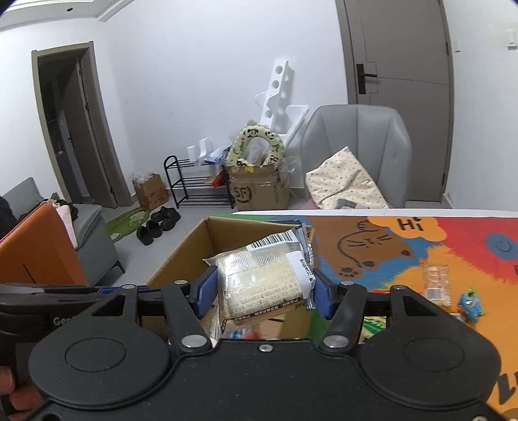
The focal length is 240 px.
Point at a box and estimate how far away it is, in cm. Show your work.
Position in the image: (263, 189)
Edge pixels: (230, 189), (288, 186)
Apparent size = √((288 − 230)² + (189 − 186)²) = 58 px
Real size ≈ 44.5 cm
Distance from the camera = focal length × real size / apparent size = 240 × 44.5 / 58 = 184.1 cm
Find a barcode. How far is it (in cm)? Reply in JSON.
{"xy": [288, 235], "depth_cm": 14.6}
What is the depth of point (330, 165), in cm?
93.5
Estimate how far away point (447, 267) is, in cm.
29.6
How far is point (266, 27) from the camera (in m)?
1.399
